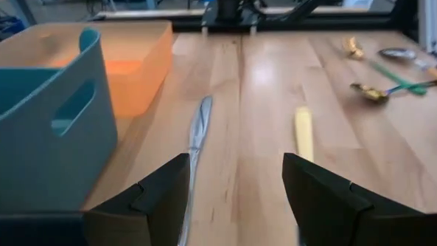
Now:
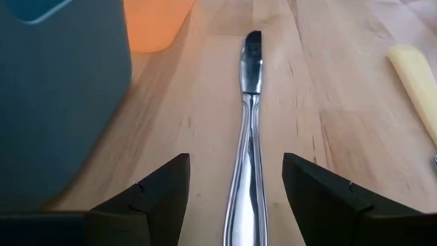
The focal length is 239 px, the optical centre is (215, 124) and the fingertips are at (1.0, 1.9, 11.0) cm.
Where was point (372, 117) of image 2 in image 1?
[271, 161]
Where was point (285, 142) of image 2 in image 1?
[210, 182]
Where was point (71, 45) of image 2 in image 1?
[80, 135]
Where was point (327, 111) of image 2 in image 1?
[243, 158]
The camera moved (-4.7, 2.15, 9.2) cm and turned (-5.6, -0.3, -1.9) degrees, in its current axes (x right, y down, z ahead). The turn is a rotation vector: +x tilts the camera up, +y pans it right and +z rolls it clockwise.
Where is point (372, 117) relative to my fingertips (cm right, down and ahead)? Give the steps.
In image 1: (271, 161)
Lens distortion: small
Without the rotation = (271, 161) rotated by (5.6, 0.3, 1.9) degrees = (271, 139)
Shift in x = 271 - 372 = -101 px
Pixels from centre = 271 - 215 = 56 px
Depth = (focal length * move right - pixels from centre * move ahead) / shift = (239 * (-4.7) - 56 * 9.2) / (-101) = (-1123.3 - 515.2) / (-101) = -1638.5 / (-101) = 16.2 cm
Right of the camera = (x - centre x) * depth / focal length = (372 - 215) * 16.2 / 239 = 10.6 cm
Down from the camera = (y - centre y) * depth / focal length = (117 - 124) * 16.2 / 239 = -0.5 cm
Offset = (right, down, depth) - fingertips = (10.6, -0.5, 16.2) - (1.0, 1.9, 11.0) = (9.6, -2.4, 5.2) cm
Between the fingers? no
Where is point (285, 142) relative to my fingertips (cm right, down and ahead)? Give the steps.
In image 1: (210, 182)
Lens distortion: small
Without the rotation = (210, 182) rotated by (5.6, 0.3, 1.9) degrees = (210, 158)
Shift in x = 210 - 285 = -75 px
Pixels from centre = 210 - 215 = -5 px
Depth = (focal length * move right - pixels from centre * move ahead) / shift = (239 * (-4.7) - (-5) * 9.2) / (-75) = (-1123.3 - (-46)) / (-75) = -1077.3 / (-75) = 14.4 cm
Right of the camera = (x - centre x) * depth / focal length = (285 - 215) * 14.4 / 239 = 4.2 cm
Down from the camera = (y - centre y) * depth / focal length = (142 - 124) * 14.4 / 239 = 1.1 cm
Offset = (right, down, depth) - fingertips = (4.2, 1.1, 14.4) - (1.0, 1.9, 11.0) = (3.2, -0.8, 3.4) cm
Between the fingers? no
